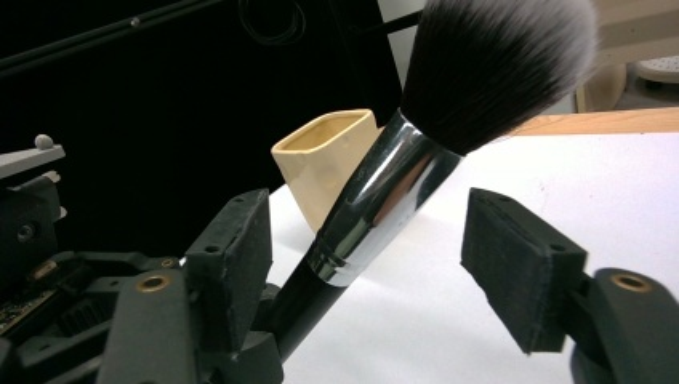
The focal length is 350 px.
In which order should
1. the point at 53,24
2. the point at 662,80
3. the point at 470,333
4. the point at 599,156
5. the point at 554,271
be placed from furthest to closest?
the point at 662,80 → the point at 53,24 → the point at 599,156 → the point at 470,333 → the point at 554,271

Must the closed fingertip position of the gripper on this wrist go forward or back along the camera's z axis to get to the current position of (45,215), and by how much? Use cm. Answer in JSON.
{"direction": "forward", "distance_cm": 3.3}

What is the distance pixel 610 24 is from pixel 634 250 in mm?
1237

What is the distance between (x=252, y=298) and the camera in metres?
0.084

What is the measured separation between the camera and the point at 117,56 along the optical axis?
0.931 meters

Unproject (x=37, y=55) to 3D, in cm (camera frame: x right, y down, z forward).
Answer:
(-72.7, -33.0, 83.5)

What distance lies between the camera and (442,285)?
0.251 meters

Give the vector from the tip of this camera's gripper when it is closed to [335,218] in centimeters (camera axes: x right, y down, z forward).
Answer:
(-1.0, 0.1, -1.3)

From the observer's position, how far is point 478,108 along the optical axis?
7.8 cm

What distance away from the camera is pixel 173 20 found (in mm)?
1010

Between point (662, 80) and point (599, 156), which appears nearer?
point (599, 156)

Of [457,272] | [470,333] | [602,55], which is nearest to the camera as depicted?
[470,333]

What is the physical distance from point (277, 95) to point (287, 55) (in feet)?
0.496

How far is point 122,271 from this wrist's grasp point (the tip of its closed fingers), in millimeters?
121

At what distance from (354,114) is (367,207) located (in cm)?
24.1

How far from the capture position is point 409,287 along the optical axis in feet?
0.864

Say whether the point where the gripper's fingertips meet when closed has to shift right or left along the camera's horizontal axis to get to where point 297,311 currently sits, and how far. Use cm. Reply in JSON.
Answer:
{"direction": "left", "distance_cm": 2.2}

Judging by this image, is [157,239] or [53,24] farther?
[157,239]

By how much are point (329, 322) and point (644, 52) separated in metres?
1.372

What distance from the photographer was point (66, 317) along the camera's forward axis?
13.9cm

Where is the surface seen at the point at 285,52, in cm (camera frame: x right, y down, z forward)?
(-19.0, -50.4, 125.2)

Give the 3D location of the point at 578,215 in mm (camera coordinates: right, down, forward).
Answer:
(179, 18, 258)

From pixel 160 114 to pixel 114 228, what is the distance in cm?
34.9

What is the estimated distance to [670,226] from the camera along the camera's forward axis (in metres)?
0.220

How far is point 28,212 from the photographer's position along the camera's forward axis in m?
0.138

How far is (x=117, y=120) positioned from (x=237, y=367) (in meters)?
1.046

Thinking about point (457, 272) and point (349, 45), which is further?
point (349, 45)
